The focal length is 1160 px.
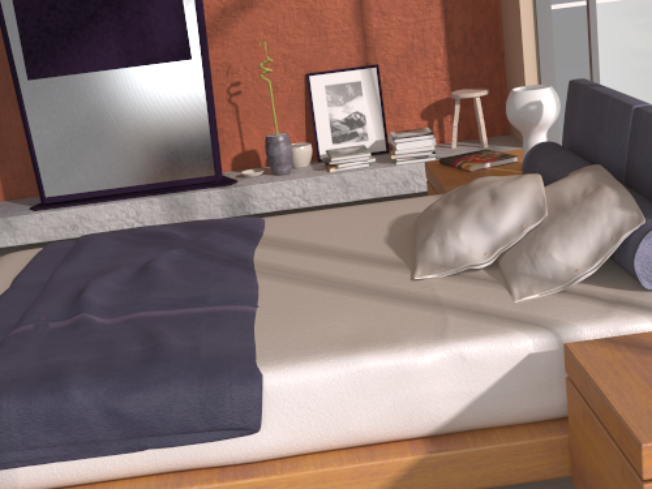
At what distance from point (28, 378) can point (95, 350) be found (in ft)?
0.73

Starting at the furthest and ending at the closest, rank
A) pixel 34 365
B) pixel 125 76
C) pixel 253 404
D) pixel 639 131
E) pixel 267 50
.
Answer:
1. pixel 267 50
2. pixel 125 76
3. pixel 639 131
4. pixel 34 365
5. pixel 253 404

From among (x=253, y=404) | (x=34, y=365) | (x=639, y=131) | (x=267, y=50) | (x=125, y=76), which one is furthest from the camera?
(x=267, y=50)

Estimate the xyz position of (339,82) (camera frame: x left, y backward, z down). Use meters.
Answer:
(-0.09, -7.39, -1.01)

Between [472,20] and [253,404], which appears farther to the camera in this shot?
[472,20]

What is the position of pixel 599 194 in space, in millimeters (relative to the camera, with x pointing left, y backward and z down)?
(-791, -3352, -143)

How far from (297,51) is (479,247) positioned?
404 cm

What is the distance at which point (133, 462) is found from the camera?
2.96 m

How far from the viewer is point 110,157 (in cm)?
698

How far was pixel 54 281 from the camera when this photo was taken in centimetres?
397

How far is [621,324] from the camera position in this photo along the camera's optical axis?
2944 millimetres

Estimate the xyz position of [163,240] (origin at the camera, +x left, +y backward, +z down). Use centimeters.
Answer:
(60, -431, -1)

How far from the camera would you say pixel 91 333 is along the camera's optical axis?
10.8 feet

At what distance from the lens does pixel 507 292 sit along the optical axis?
328cm

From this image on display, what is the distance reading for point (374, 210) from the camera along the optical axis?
14.8 feet

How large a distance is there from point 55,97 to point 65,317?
12.1ft

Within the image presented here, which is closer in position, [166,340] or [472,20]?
[166,340]

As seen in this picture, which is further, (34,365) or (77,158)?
(77,158)

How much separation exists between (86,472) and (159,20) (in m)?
4.34

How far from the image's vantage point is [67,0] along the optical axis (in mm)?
6815

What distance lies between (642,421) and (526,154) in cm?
227

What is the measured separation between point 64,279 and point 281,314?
0.98 meters

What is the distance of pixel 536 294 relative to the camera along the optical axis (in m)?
3.19
